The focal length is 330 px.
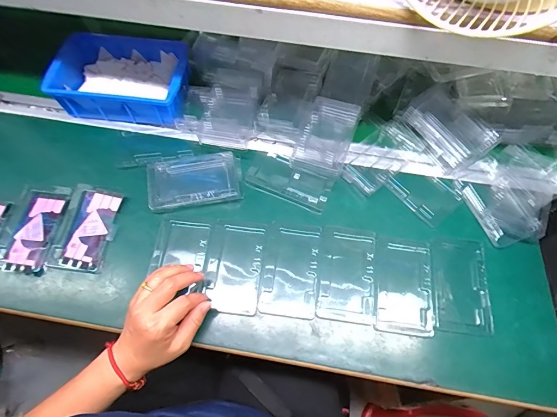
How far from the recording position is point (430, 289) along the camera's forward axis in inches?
17.62

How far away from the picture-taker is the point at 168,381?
56.3cm

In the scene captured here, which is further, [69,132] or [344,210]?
[69,132]

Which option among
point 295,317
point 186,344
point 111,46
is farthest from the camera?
point 111,46

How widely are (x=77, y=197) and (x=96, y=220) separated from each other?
0.173ft

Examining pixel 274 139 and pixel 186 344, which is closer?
pixel 186 344

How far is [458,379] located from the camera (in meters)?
0.41

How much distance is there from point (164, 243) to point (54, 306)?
16.3 cm

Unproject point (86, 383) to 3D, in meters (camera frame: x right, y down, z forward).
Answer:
(-0.221, 0.202, 0.386)

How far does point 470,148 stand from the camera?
0.52 m

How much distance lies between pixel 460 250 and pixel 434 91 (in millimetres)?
247

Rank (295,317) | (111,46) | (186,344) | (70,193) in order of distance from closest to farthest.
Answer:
(186,344) < (295,317) < (70,193) < (111,46)

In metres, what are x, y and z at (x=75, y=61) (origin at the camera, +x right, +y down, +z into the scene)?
(-0.349, -0.253, 0.576)

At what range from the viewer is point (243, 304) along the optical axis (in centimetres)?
44.4

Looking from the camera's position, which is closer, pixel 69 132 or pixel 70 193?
pixel 70 193

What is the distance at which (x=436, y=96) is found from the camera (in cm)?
52.3

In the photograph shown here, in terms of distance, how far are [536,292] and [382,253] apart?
208 millimetres

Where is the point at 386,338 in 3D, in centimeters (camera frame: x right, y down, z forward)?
(13.9, 16.8, 43.0)

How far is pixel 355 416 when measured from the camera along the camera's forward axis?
1.03m

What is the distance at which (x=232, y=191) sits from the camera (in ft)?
1.63

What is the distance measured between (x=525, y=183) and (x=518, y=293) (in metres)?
0.17

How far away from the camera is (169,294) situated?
384 millimetres

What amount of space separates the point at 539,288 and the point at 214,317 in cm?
43.9
